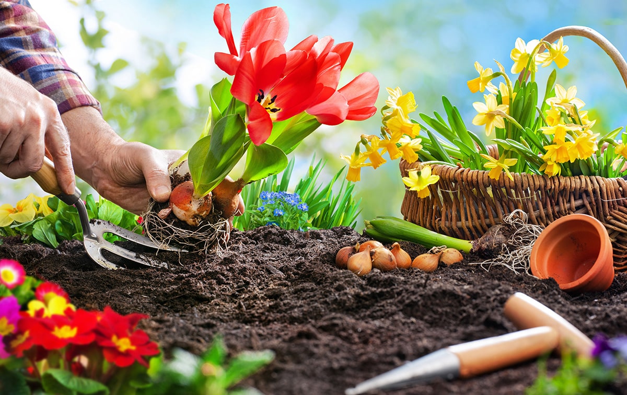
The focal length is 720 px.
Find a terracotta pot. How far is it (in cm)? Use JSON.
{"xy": [574, 254], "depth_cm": 84.3}
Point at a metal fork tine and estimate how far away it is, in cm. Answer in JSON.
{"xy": [118, 251], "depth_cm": 89.7}
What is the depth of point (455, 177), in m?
0.915
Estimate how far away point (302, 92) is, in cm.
79.5
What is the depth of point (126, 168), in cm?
96.5
